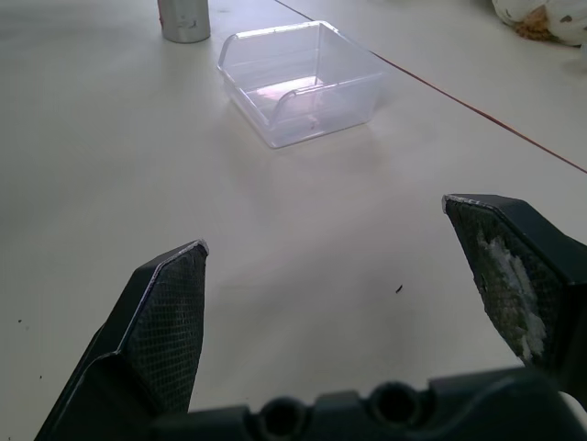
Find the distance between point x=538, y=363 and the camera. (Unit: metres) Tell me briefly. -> The distance from the camera to point x=538, y=363 is 0.064 metres.
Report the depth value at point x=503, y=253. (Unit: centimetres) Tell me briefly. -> The distance from the camera to point x=503, y=253 is 7.1 centimetres.
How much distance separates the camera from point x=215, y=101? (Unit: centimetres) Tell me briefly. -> The range from the camera to point x=215, y=101 is 25.0 centimetres.
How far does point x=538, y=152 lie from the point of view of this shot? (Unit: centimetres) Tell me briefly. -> Point x=538, y=152 is at a depth of 23.1 centimetres.
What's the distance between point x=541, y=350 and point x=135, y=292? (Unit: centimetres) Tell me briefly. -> The estimated distance from point x=135, y=292 to point x=541, y=350 is 7.6 centimetres.
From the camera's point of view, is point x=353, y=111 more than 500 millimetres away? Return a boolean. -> False
